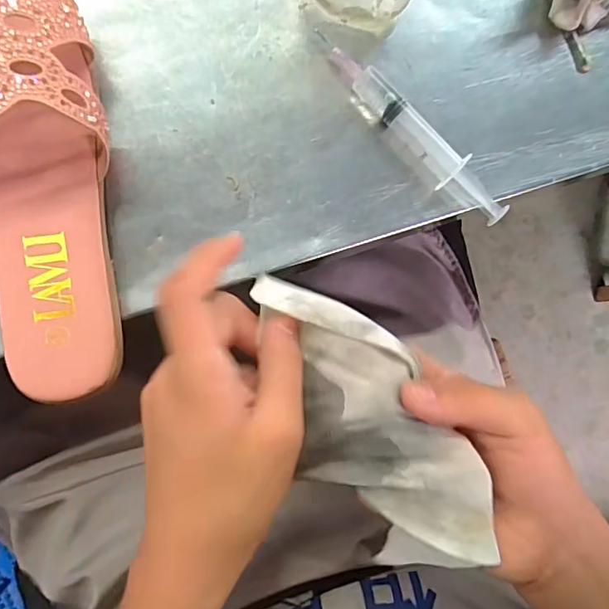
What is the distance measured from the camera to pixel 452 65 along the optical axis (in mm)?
311

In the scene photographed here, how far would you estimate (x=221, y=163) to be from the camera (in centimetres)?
29.0

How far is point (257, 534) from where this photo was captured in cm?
22.5

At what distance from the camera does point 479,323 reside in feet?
1.47

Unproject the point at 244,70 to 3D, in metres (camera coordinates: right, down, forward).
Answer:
(-0.035, -0.135, 0.290)

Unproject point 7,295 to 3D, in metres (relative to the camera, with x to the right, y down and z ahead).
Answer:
(-0.150, -0.004, 0.256)

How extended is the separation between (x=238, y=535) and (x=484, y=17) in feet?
1.07

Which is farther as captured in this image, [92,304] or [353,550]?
[353,550]

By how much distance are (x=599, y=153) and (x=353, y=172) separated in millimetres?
163

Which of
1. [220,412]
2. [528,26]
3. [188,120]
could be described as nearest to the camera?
[220,412]

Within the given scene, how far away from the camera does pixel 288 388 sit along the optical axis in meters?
0.24

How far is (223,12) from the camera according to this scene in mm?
288

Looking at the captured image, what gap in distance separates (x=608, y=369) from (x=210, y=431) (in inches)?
47.89

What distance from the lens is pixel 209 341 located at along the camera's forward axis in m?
0.22

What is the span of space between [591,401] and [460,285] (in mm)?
920

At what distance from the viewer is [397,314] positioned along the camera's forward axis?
434 millimetres

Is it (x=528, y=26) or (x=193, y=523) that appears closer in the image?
(x=193, y=523)

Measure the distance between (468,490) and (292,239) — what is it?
162 millimetres

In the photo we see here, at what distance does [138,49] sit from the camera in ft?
0.92

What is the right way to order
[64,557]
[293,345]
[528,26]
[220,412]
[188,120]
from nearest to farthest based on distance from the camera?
[220,412] → [293,345] → [188,120] → [528,26] → [64,557]

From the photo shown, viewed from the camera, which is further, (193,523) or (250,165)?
(250,165)

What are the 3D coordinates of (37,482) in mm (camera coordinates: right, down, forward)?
(-201, 134, 379)

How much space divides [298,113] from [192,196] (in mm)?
79
